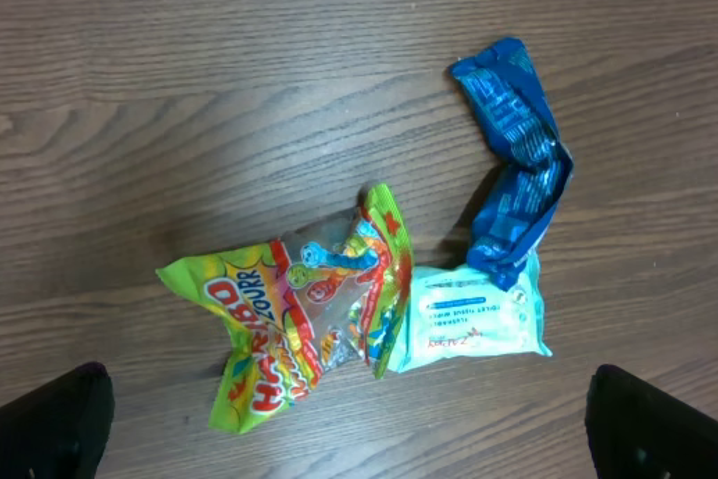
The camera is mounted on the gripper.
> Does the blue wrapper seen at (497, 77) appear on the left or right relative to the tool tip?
Right
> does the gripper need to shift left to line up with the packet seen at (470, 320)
No
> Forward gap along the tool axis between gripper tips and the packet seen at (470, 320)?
7.8 in
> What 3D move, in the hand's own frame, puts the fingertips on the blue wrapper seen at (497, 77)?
4.3 in right, 1.2 in up and 10.3 in forward
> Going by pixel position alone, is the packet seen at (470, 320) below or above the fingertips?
Above
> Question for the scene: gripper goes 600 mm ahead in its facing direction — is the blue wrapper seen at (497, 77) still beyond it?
No
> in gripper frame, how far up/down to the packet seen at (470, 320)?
5.3 in down
